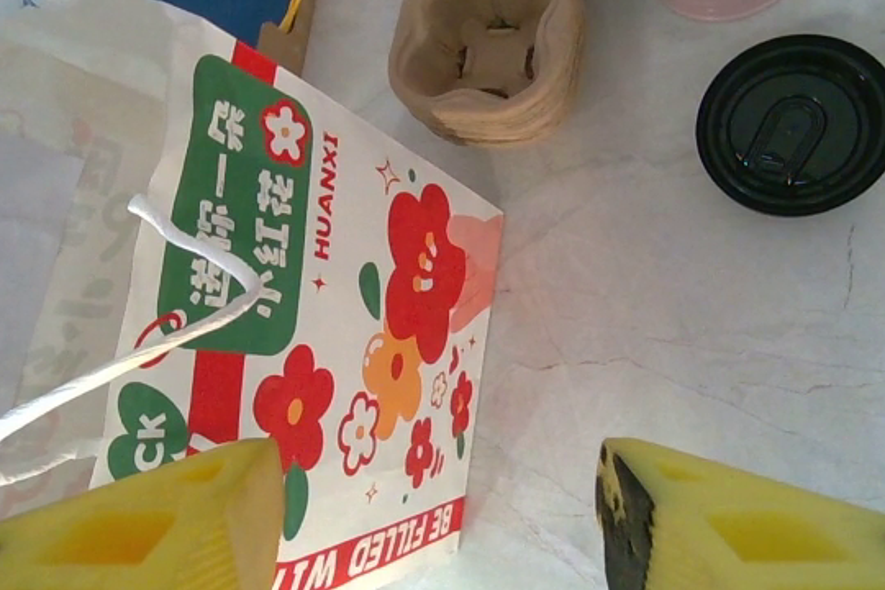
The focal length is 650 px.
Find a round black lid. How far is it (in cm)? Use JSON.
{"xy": [797, 123], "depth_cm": 33.2}
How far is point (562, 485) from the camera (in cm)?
36.6
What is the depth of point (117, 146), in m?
0.293
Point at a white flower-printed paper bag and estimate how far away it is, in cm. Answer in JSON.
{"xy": [323, 308], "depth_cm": 24.7}
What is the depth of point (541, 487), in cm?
37.1
